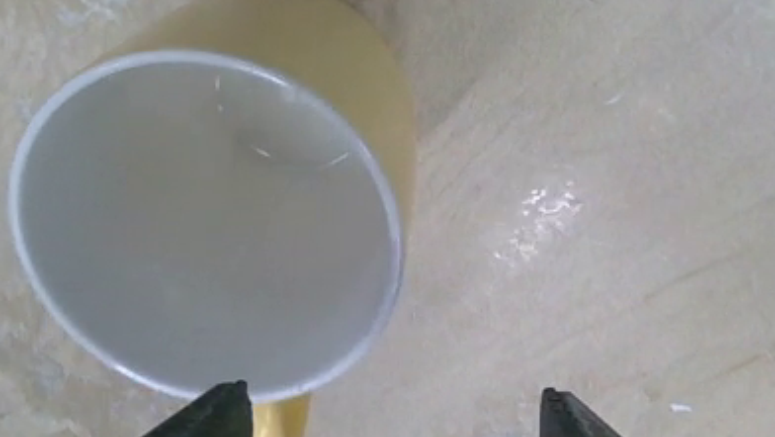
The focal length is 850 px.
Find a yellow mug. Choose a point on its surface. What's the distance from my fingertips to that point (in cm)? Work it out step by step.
Where the fingertips would meet: pixel (394, 404), depth ≈ 14.8 cm
Yellow mug: pixel (250, 291), depth ≈ 20.6 cm
Forward = object depth - fingertip depth = 20.6 - 14.8 = 5.8 cm
Right of the fingertips ≈ -3.8 cm
Down from the fingertips ≈ -1.8 cm
Distance = sqrt(forward^2 + right^2 + down^2) = sqrt(5.8^2 + (-3.8)^2 + (-1.8)^2) = 7.2 cm
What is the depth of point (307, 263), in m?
0.218
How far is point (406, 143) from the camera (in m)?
0.208
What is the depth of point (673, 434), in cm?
32.4
